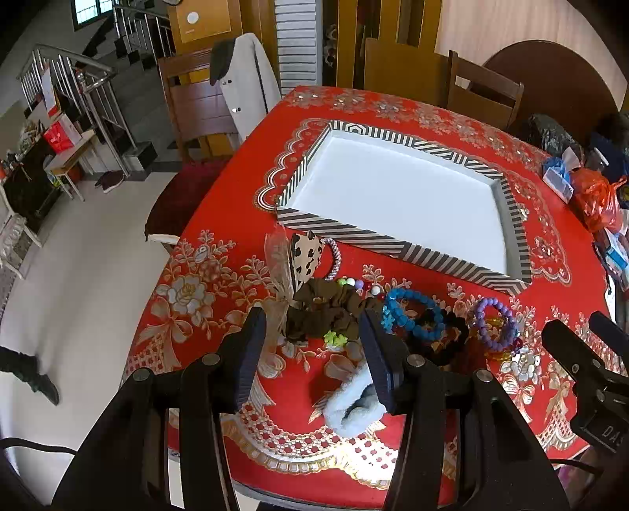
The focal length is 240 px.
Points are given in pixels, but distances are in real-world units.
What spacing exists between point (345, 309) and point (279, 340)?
0.072 meters

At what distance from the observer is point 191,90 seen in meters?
0.688

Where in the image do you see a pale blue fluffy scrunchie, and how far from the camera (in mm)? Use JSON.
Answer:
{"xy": [346, 413], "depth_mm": 156}

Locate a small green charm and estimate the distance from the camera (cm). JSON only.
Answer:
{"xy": [335, 339], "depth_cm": 21.7}

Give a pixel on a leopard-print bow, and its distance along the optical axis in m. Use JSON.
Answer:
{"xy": [305, 256], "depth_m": 0.210}

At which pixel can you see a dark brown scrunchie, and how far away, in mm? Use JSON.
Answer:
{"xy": [319, 311], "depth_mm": 204}

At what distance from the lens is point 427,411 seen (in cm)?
5.2

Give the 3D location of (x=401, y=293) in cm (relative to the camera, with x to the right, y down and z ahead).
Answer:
(9.3, 3.8, 23.7)

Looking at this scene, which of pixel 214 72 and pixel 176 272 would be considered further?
pixel 214 72

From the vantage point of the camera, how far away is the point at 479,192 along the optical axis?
1.082ft

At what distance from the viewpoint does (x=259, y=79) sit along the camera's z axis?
0.681 meters

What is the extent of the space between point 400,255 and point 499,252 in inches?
6.66

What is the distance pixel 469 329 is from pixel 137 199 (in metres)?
1.980

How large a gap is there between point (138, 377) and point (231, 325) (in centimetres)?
16.9

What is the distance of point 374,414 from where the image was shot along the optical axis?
0.149 metres

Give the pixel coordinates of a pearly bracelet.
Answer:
(359, 284)

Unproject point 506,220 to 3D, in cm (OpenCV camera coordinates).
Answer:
(30.8, -5.8, 28.9)

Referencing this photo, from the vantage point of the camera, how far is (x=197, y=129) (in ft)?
2.679

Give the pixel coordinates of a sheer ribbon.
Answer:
(279, 275)

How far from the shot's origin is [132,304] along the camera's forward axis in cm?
100.3

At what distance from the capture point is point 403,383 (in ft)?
0.230

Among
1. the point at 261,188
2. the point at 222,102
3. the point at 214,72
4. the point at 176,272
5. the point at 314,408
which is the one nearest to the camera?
the point at 314,408

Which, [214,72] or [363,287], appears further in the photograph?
[214,72]
